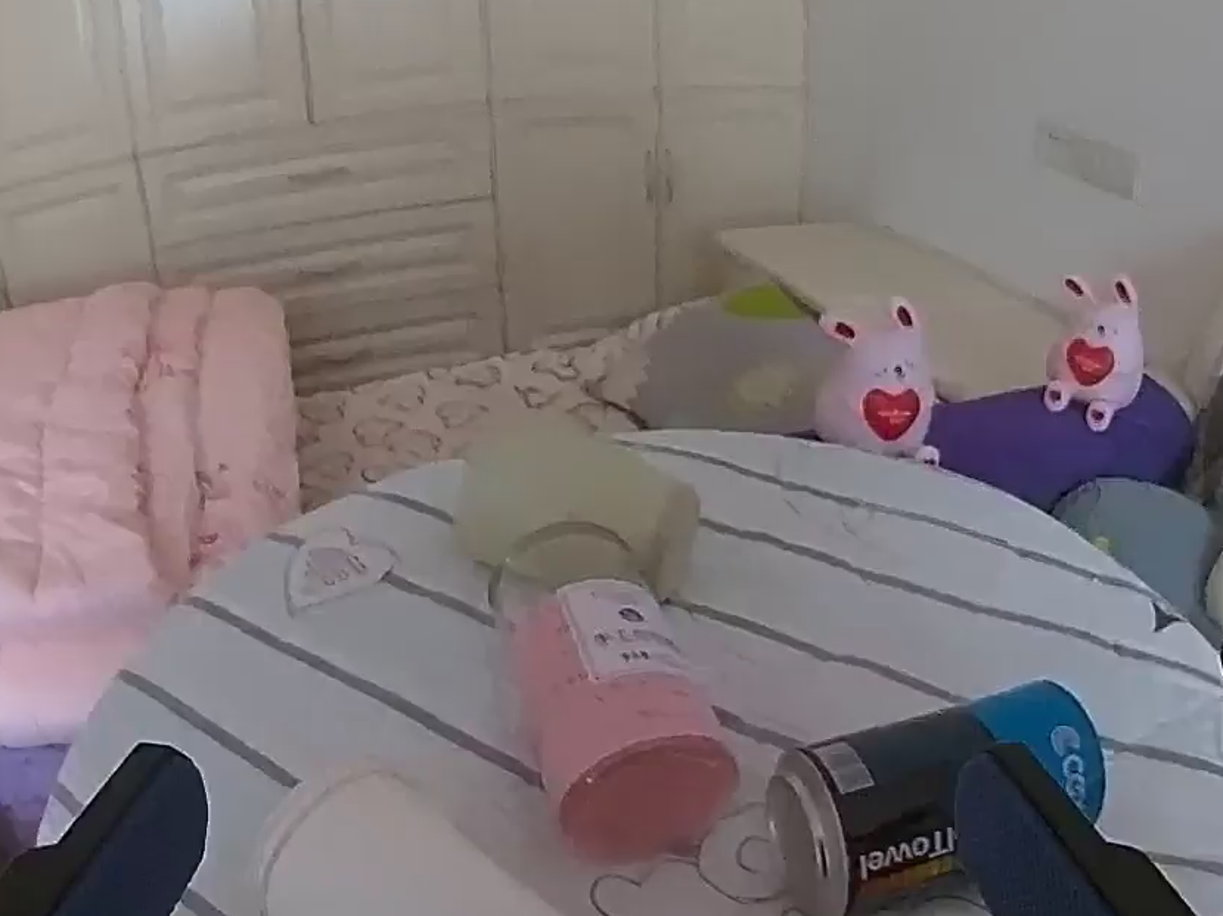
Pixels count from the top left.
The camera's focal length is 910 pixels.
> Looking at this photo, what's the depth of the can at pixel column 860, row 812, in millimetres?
I'd say 255 millimetres.
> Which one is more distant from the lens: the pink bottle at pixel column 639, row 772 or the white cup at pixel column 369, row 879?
The pink bottle is farther.
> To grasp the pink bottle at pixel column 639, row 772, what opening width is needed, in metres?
Just about 0.060 metres.
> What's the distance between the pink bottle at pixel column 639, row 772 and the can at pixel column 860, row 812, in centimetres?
Just about 7.4 centimetres.
